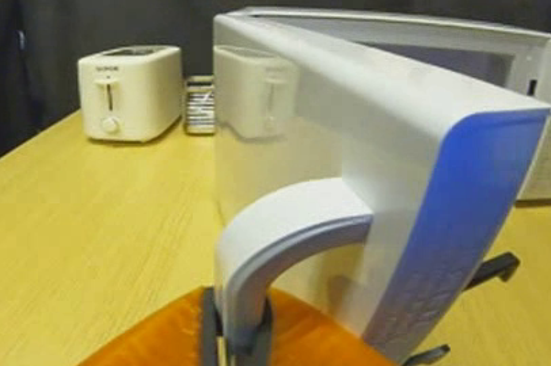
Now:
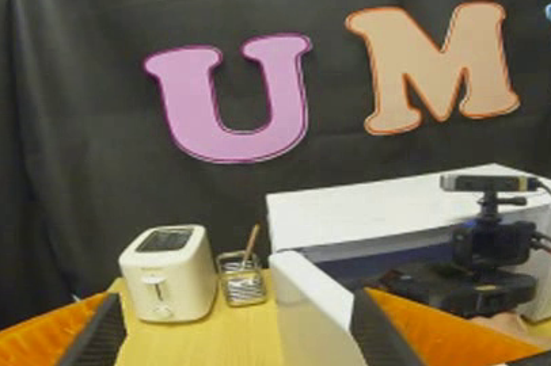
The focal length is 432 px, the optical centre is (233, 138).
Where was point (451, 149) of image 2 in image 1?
[455, 8]
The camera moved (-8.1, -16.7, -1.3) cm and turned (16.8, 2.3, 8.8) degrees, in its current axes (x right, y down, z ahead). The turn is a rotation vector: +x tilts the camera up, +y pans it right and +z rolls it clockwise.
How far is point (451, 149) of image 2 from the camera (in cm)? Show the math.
Same point in image 1: (455, 8)
Lens distortion: too large to triangulate
Depth by eye ≈ 78.5 cm
